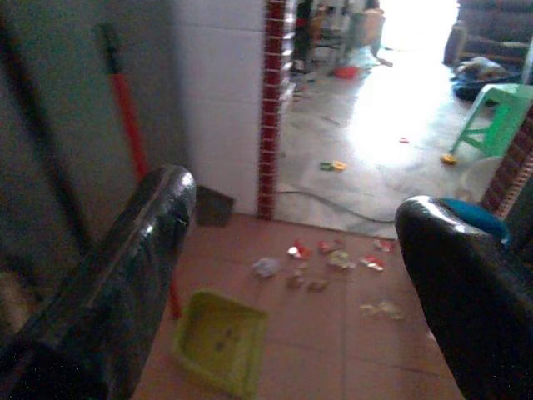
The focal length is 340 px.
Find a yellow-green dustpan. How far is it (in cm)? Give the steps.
Position in the image: (221, 342)
Opposite edges: (177, 326), (261, 357)
Span in pixels = √((261 − 177)² + (357 − 326)²) = 90 px
Real span ≈ 23.7 cm
Distance = focal length × real span ÷ span in pixels = 340 × 23.7 ÷ 90 = 89.5 cm
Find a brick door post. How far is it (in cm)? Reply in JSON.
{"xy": [275, 99], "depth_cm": 112.6}
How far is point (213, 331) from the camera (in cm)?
95.2
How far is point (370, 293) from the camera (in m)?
1.099
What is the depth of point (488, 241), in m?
0.071
